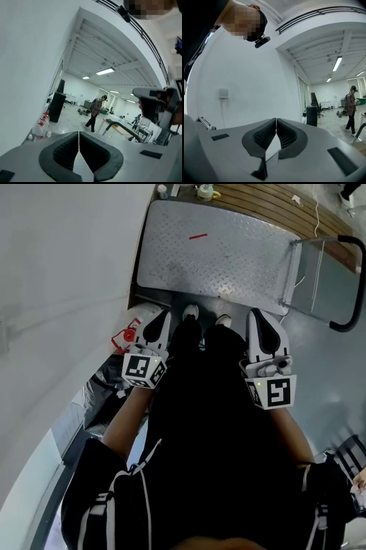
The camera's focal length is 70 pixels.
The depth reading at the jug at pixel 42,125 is 1.00 m.
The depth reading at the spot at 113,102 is 5.76 m.
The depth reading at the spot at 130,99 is 5.59 m.
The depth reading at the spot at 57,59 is 1.35 m.
